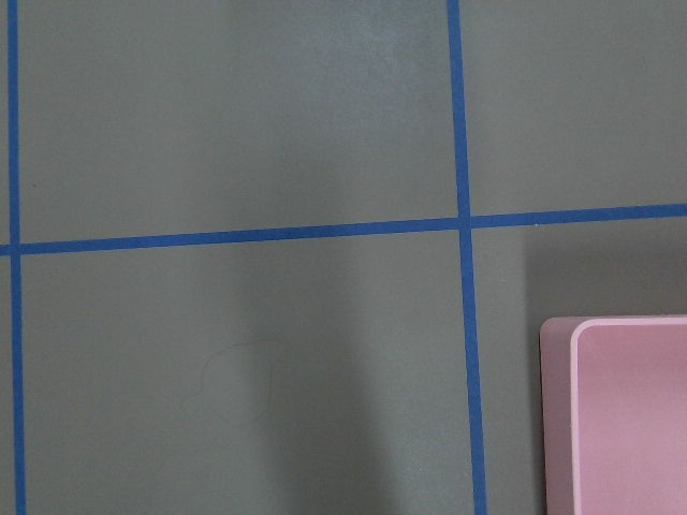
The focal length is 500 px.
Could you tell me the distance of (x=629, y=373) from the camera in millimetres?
388

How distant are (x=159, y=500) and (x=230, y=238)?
235 mm

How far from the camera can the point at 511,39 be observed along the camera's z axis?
1.339 ft

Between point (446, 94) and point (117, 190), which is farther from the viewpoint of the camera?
point (117, 190)

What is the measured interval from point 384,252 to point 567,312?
0.154 metres

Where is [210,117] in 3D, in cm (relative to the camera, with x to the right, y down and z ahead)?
(-11.7, -12.1, 43.4)

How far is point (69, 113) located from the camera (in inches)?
17.66

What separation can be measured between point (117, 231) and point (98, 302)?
65 millimetres

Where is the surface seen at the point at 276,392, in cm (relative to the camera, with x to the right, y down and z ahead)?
(-5.8, 11.6, 42.1)

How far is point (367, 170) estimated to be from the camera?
16.46 inches

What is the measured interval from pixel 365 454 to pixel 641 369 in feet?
0.752

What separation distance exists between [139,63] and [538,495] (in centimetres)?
49.8

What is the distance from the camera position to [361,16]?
1.386 feet

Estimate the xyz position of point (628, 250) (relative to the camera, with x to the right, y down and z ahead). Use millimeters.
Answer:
(225, -4, 394)

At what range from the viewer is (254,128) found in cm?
42.9

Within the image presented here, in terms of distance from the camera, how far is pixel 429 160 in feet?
1.354

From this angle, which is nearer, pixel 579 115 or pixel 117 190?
pixel 579 115

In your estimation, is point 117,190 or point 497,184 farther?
point 117,190

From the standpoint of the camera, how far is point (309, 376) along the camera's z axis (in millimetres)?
419

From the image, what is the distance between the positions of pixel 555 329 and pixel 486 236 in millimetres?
94

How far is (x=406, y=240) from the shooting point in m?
0.413
